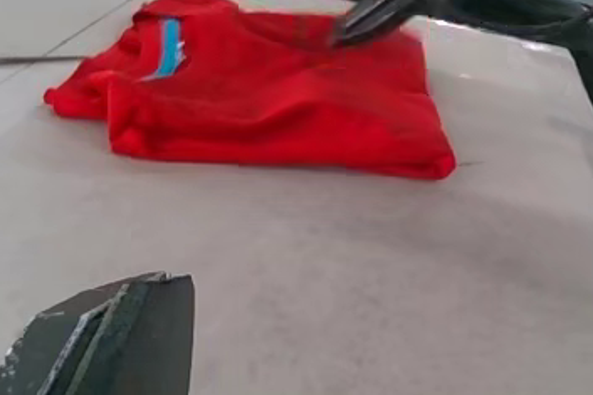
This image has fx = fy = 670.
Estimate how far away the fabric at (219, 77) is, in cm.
41.2
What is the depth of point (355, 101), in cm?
37.5
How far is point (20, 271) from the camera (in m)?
0.257
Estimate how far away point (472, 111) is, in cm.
48.3
